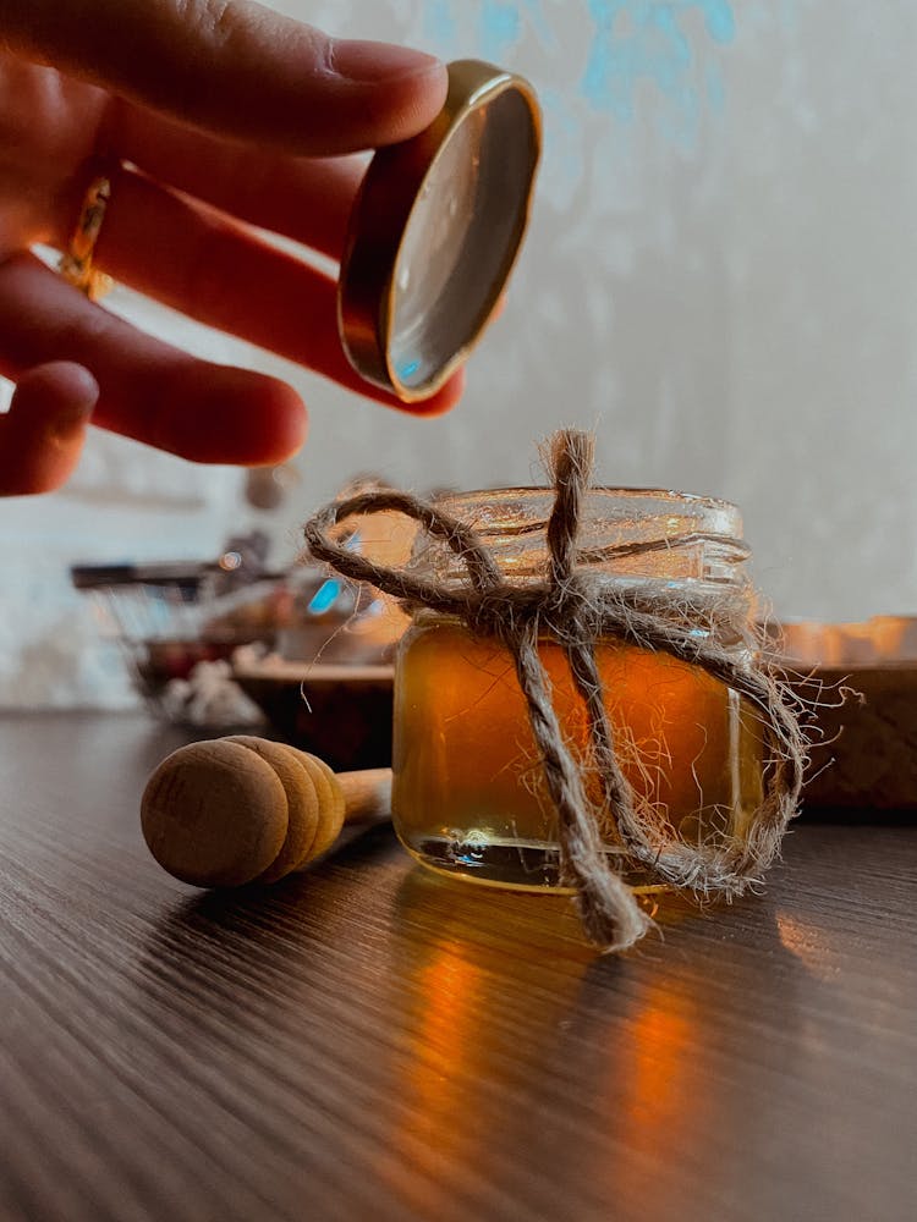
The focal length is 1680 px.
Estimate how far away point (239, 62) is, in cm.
25.3
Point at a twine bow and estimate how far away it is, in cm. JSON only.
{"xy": [580, 632], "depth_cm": 23.7}
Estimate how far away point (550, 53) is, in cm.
72.6
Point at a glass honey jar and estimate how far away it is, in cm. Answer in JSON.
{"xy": [642, 693], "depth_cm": 24.7}
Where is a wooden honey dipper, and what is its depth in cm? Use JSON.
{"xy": [251, 810], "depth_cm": 24.4}
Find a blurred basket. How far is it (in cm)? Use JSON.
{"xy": [220, 623], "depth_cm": 62.5}
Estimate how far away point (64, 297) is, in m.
0.38
